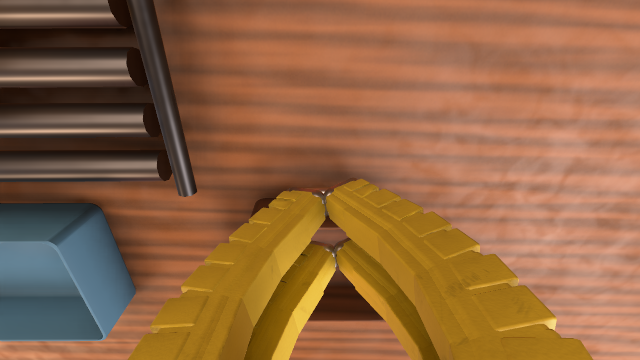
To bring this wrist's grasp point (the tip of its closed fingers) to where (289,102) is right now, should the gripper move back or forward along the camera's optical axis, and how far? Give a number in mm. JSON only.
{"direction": "forward", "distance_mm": 102}

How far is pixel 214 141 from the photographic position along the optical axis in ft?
0.864

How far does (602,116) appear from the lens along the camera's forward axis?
0.253 metres

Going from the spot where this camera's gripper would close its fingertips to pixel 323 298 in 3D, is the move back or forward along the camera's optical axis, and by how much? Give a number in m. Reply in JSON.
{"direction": "forward", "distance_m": 0.181}

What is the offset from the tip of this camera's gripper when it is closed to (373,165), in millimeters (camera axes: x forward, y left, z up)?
(130, -44, 36)

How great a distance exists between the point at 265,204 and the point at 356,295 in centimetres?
14.8

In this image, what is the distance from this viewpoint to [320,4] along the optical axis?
0.702 ft

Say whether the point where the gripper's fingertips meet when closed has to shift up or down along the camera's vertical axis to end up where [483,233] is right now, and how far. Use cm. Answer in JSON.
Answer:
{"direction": "down", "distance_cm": 3.4}

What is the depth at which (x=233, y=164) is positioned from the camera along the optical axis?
0.900ft

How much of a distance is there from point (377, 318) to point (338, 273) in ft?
0.200

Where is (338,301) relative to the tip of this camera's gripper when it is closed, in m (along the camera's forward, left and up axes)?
(0.177, -0.015, -0.109)

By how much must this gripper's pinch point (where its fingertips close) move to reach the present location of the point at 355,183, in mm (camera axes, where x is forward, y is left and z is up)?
(-15, -10, 21)

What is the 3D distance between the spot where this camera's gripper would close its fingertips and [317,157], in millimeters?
133

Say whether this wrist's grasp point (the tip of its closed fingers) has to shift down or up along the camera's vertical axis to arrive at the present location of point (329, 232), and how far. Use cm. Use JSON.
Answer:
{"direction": "down", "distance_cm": 3.2}

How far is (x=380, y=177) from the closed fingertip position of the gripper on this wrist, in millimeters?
148

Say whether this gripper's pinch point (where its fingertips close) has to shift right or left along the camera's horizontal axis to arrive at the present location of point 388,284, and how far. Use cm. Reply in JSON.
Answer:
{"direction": "right", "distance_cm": 2.2}

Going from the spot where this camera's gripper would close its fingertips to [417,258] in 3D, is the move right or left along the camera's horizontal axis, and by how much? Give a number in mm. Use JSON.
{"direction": "right", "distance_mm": 23}

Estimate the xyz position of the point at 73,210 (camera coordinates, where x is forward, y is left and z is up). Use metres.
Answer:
(0.278, 0.229, -0.028)

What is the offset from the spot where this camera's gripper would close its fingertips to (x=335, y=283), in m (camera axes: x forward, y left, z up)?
(0.196, -0.013, -0.096)

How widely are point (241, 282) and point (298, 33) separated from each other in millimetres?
193
